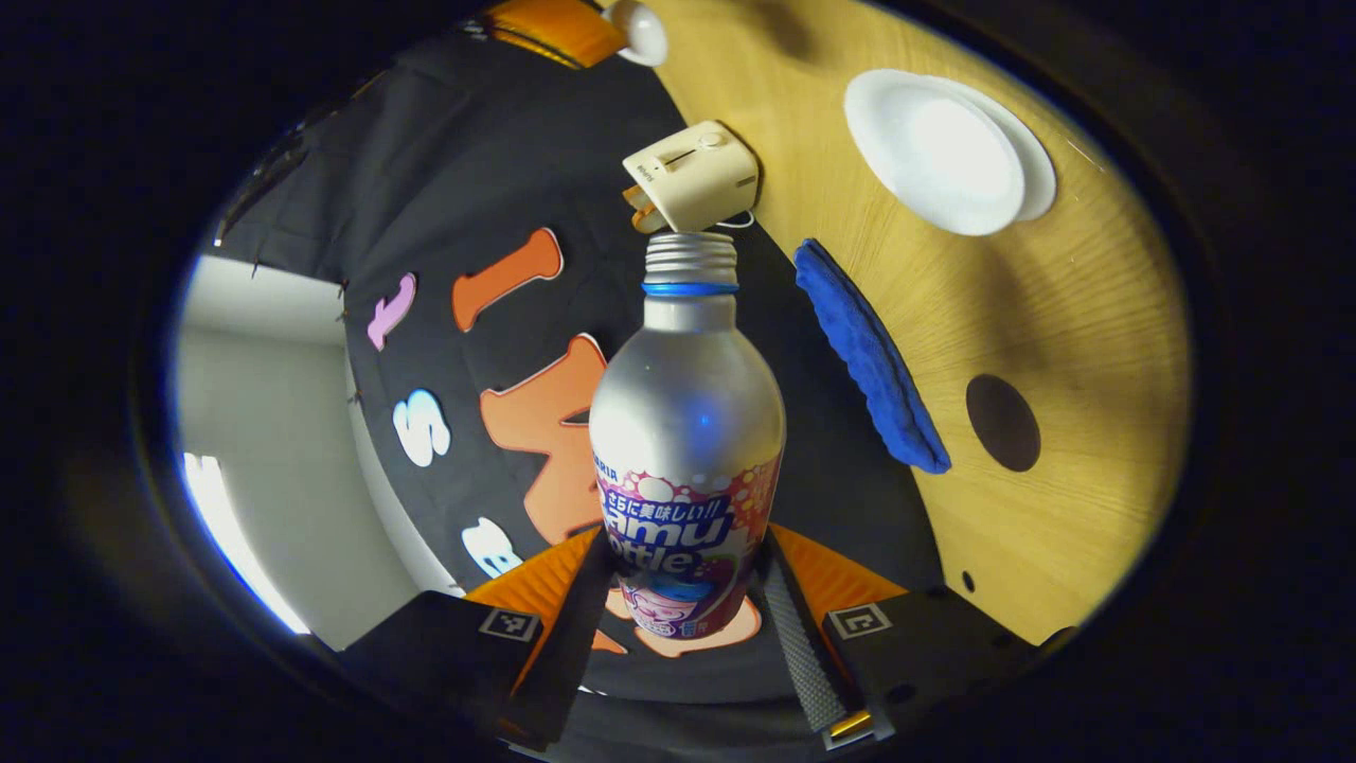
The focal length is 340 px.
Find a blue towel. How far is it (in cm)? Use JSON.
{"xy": [859, 337], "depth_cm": 35.3}
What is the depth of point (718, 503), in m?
0.083
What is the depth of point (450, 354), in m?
0.647
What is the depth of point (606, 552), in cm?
11.7
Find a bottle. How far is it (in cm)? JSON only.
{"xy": [684, 414], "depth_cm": 7.9}
